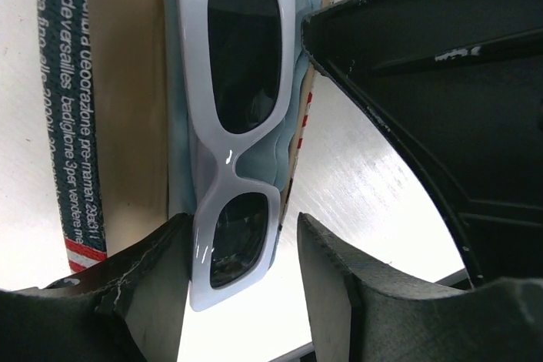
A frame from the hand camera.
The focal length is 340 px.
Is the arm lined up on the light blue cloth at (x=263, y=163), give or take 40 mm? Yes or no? Yes
